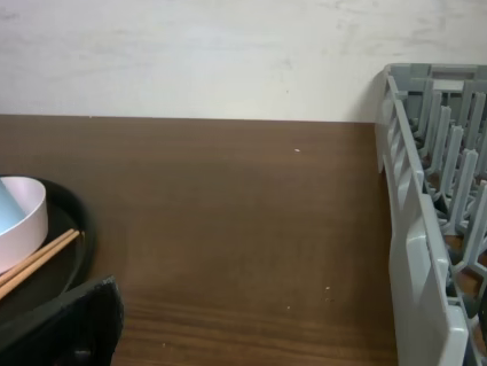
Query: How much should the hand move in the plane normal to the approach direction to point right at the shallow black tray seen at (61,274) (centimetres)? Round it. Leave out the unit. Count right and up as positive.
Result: -21, -16
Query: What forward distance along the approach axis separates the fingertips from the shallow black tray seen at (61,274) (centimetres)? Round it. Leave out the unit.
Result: 19
